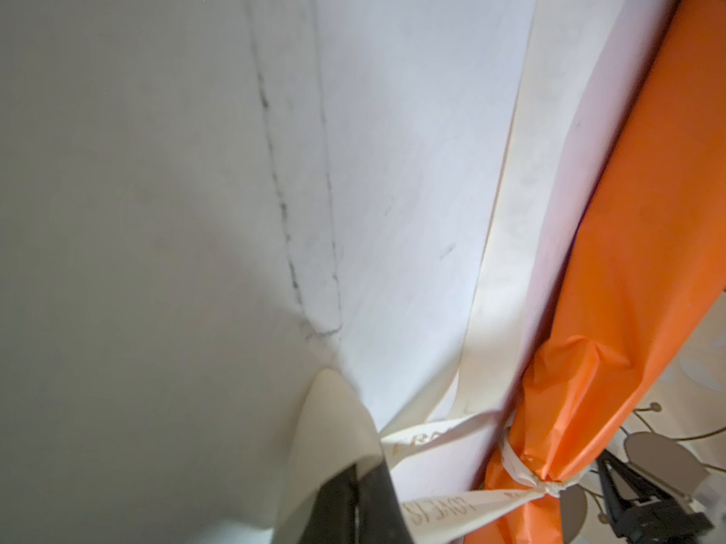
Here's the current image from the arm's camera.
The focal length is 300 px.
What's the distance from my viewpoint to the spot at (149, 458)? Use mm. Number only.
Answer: 61
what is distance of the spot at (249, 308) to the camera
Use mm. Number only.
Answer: 64
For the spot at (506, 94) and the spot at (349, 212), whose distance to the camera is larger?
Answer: spot at (506, 94)
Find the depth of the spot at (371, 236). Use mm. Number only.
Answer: 80
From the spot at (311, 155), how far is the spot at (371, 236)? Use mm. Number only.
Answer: 27
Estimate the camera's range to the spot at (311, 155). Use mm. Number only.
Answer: 60
